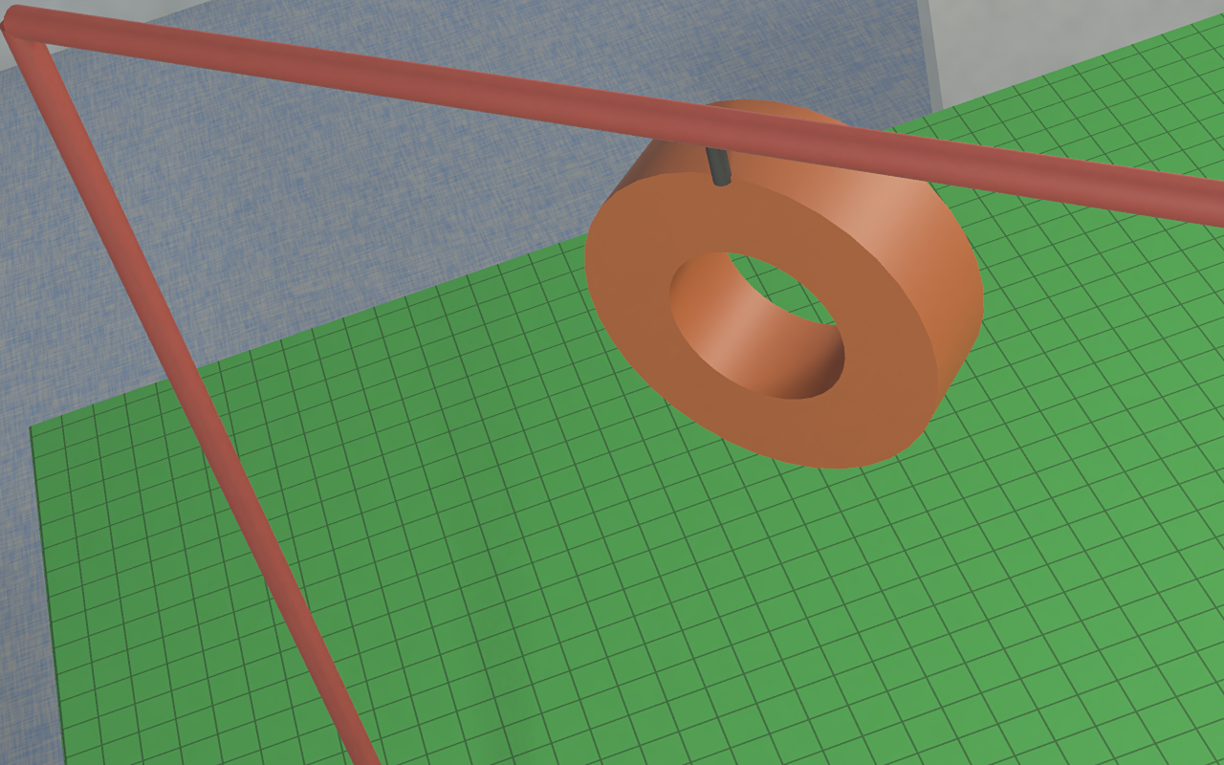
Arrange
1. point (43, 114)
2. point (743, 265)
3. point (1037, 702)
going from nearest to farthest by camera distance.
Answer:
point (43, 114)
point (1037, 702)
point (743, 265)

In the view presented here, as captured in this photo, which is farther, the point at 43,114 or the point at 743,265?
the point at 743,265

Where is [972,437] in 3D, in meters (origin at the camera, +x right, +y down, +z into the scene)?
(0.143, 0.022, 0.876)

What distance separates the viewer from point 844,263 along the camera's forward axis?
339 millimetres

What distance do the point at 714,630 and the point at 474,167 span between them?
1.743 meters

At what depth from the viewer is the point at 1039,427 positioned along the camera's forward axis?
0.872 m

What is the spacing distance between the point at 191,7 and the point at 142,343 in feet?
2.224

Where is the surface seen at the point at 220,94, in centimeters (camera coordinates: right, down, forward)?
(-49.0, -36.1, 275.6)

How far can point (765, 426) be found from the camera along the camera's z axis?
0.378m

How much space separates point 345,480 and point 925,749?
0.289m

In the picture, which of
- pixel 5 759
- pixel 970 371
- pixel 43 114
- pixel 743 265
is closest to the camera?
pixel 43 114

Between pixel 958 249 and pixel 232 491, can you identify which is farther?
pixel 232 491

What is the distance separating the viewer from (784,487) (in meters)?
0.878

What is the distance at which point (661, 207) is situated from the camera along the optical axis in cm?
35.2

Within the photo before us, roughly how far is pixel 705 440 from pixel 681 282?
1.771 ft

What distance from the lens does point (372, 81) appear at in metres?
0.359

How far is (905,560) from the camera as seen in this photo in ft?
2.746

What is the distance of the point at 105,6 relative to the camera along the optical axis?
9.488ft

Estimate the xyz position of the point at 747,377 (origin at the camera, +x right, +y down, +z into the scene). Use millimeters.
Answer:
(23, -1, 375)

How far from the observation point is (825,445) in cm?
37.3

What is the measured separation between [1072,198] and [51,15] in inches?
7.50

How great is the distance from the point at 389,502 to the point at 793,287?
200 millimetres

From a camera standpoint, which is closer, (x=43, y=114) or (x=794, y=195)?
(x=794, y=195)
